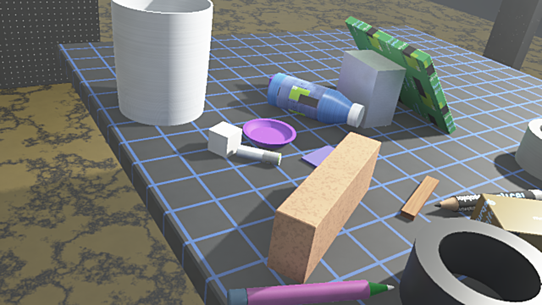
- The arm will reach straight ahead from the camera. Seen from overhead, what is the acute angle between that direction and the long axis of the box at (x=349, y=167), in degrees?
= 24
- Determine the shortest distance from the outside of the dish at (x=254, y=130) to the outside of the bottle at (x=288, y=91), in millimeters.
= 40
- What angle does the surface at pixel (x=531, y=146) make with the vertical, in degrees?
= 0
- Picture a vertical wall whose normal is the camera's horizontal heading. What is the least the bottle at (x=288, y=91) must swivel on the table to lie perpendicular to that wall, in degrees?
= 66
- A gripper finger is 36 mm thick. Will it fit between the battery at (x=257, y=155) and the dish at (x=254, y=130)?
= no
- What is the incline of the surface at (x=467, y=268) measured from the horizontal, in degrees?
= 90
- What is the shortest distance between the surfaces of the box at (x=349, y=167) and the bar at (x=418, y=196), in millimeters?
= 42
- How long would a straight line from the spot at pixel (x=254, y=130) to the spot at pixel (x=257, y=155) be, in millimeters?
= 77
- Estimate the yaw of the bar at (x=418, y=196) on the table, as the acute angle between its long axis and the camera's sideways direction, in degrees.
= 56
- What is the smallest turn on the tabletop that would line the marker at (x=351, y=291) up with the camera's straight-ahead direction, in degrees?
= 74
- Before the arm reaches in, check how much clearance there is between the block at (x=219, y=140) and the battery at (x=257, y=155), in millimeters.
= 4
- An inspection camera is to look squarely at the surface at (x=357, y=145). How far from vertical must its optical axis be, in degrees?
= 0
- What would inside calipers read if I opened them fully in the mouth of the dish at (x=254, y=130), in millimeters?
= 59
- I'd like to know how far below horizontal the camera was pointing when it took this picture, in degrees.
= 30
